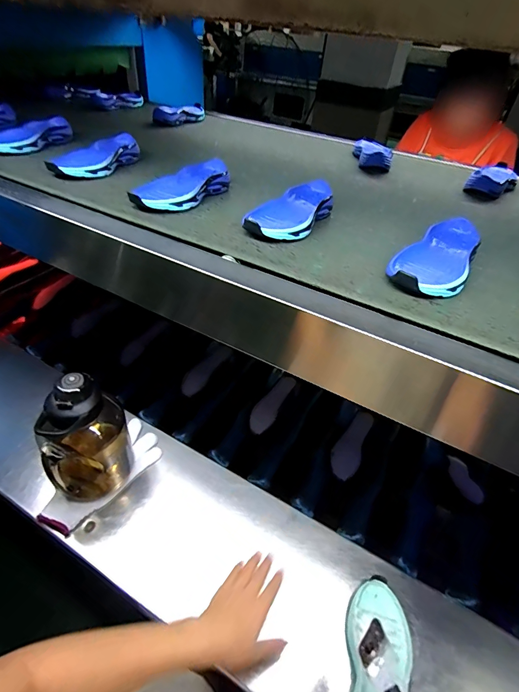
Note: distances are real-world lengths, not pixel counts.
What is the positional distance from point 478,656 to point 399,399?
42.0cm

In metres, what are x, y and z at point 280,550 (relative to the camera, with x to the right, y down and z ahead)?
(0.035, 0.329, 0.593)

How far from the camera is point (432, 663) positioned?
505 millimetres

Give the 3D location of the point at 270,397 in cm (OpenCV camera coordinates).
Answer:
(2.5, 11.7, 84.3)

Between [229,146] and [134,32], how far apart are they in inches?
25.52

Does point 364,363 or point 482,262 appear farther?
point 364,363

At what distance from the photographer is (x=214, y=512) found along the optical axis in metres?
0.633

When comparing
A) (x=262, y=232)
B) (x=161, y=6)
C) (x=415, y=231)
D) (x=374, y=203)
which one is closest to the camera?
(x=161, y=6)

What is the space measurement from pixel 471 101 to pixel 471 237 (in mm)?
1133

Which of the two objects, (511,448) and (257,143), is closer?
(511,448)

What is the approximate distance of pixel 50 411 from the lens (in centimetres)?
50.9

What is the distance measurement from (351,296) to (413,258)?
11.0 cm

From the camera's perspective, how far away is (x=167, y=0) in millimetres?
173

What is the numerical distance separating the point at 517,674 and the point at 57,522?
0.699m

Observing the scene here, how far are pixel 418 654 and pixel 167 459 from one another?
0.478 metres

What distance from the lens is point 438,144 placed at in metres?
1.359

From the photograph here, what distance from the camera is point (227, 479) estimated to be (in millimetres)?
668

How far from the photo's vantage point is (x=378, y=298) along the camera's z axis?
406mm

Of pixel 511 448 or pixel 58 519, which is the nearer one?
pixel 58 519

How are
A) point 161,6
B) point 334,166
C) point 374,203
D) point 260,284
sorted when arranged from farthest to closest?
point 334,166, point 374,203, point 260,284, point 161,6

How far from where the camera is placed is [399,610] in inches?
20.80

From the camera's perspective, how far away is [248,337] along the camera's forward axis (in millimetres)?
809

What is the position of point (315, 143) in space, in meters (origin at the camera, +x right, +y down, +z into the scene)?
(0.141, -0.509, 0.900)
